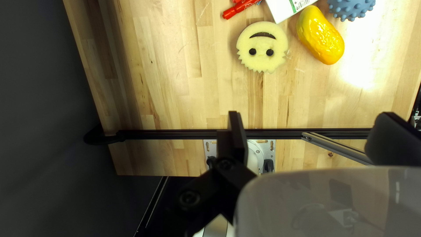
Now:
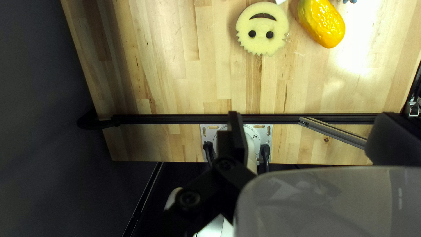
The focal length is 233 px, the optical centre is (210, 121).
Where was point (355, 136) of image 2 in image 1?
[359, 152]
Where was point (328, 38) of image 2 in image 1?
[327, 55]
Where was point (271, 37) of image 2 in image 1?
[271, 54]
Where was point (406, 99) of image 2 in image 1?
[410, 114]
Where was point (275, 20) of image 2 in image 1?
[274, 38]
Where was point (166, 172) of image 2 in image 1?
[170, 188]
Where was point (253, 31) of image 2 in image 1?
[253, 49]
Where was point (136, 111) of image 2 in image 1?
[141, 127]
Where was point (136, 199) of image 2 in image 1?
[141, 213]
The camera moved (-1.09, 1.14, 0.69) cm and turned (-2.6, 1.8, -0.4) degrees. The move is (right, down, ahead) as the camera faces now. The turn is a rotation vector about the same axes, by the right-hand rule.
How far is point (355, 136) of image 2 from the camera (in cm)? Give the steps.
Same point in image 1: (359, 152)
Lens distortion: small
Without the rotation = (359, 152) rotated by (2.6, -1.8, 0.4) degrees = (348, 142)
Parallax in x = 348 - 355 = -7 px, too small to triangulate
Depth ~ 46.7 cm
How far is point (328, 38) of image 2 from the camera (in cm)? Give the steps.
Same point in image 1: (327, 55)
Lens distortion: small
Without the rotation = (327, 55) rotated by (2.6, -1.8, 0.4) degrees = (320, 45)
Parallax in x = 320 - 328 = -8 px, too small to triangulate
Depth ~ 44.2 cm
